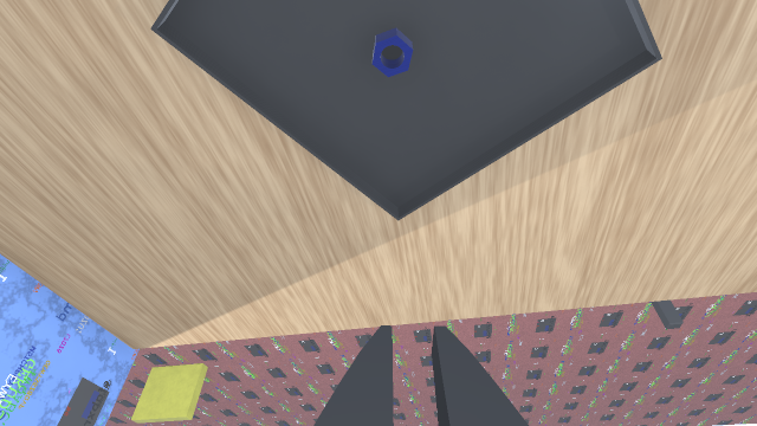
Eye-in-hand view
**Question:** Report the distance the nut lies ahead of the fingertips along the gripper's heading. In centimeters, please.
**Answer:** 21.2 centimeters.

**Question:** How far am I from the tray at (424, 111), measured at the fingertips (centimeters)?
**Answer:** 23.0 centimeters.

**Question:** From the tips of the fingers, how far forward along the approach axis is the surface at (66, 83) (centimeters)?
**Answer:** 22.2 centimeters.

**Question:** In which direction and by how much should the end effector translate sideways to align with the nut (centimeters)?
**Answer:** 0.3 centimeters to the left.

